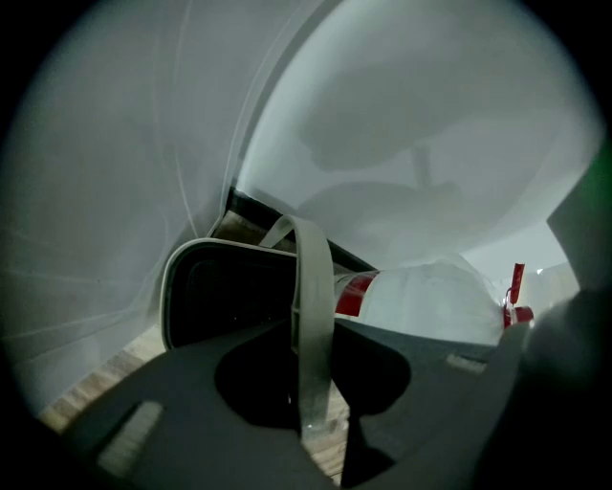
### From this vantage point, how far off is the spot at pixel (296, 202)? Tell me briefly.
The spot at pixel (296, 202) sits 26.3 cm from the camera.

### Need depth of the spot at pixel (270, 190) from the camera. Tell me briefly.
The depth of the spot at pixel (270, 190) is 24.5 cm.

### Which one is more distant from the lens: the spot at pixel (237, 215) or the spot at pixel (427, 213)? Use a full sentence.
Between the spot at pixel (237, 215) and the spot at pixel (427, 213), the greater distance from the camera belongs to the spot at pixel (237, 215).

### Is the spot at pixel (336, 120) more than 8 cm from where the picture was taken?
yes

### How distant is the spot at pixel (270, 190) from the spot at pixel (427, 213)? Use a full sentence.
The estimated distance from the spot at pixel (270, 190) to the spot at pixel (427, 213) is 29.0 cm.

### Which one is more distant from the lens: the spot at pixel (381, 182) or the spot at pixel (359, 293)? Use a full sentence.
Of the two, the spot at pixel (381, 182) and the spot at pixel (359, 293), the farther is the spot at pixel (359, 293).

